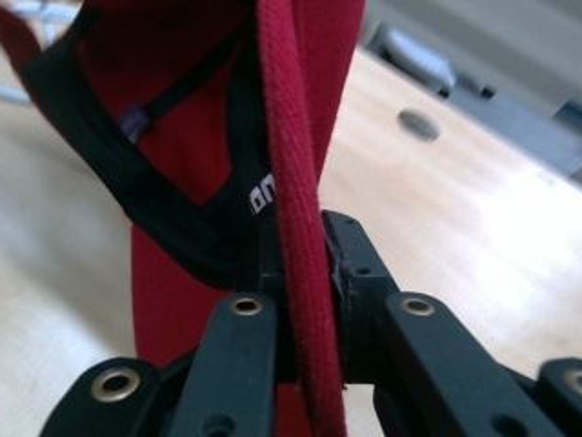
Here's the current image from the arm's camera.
[request] How far off is the brim at <293, 137> from whoever took this picture?
A. 7.3 cm
B. 3.5 cm
C. 5.1 cm
[reply] A
[request] How far off is pixel <455, 57> from whoever took this picture?
A. 129.7 cm
B. 68.5 cm
[reply] A
[request] How far off is pixel <468, 250> from whoever took this picture?
A. 70.3 cm
B. 32.7 cm
[reply] B
[request] How far off is pixel <39, 31> from whoever took this picture?
A. 62.0 cm
B. 32.1 cm
[reply] B
[request] How far off is pixel <375, 374> from whoever took this picture?
A. 8.0 cm
B. 5.7 cm
[reply] A
[request] How far off is pixel <304, 283> from whoever took this picture?
A. 3.9 cm
B. 7.6 cm
C. 14.9 cm
[reply] B
